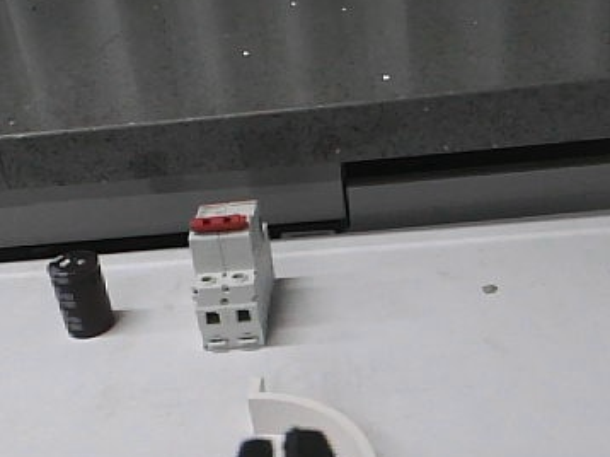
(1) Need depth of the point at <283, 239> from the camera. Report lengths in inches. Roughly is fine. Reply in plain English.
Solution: The point at <283, 239> has a depth from the camera of 23 inches.
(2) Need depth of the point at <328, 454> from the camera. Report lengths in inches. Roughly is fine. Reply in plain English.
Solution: The point at <328, 454> has a depth from the camera of 4 inches.
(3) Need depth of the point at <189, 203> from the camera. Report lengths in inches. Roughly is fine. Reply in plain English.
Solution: The point at <189, 203> has a depth from the camera of 23 inches.
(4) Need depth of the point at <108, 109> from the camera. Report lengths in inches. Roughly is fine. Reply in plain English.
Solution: The point at <108, 109> has a depth from the camera of 23 inches.
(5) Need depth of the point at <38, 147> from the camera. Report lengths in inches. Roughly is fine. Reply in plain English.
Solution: The point at <38, 147> has a depth from the camera of 22 inches.
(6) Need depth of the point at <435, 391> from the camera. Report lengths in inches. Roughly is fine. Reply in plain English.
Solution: The point at <435, 391> has a depth from the camera of 16 inches.
